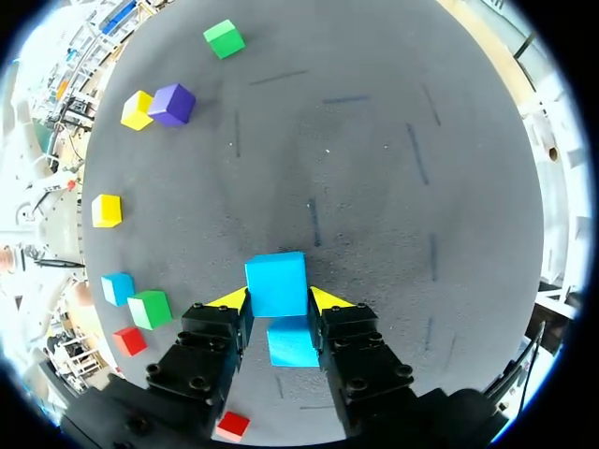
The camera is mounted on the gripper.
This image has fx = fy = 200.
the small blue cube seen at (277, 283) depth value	10 centimeters.
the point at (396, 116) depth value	12 centimeters.
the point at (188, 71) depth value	16 centimeters.
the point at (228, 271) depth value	14 centimeters.
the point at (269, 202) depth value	13 centimeters.
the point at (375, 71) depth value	12 centimeters.
